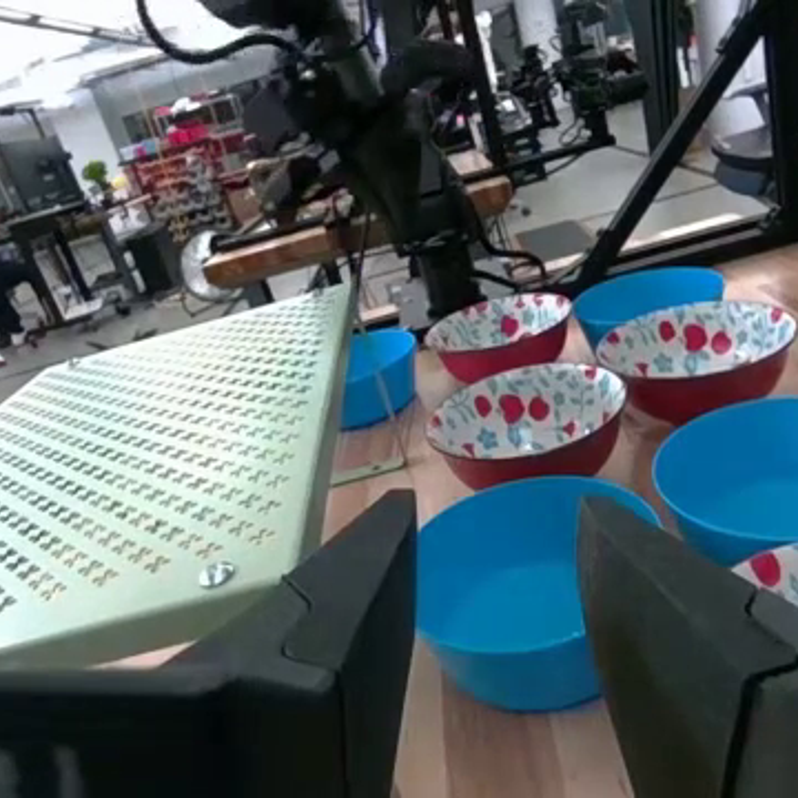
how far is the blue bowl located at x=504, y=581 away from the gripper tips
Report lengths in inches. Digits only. 10.7
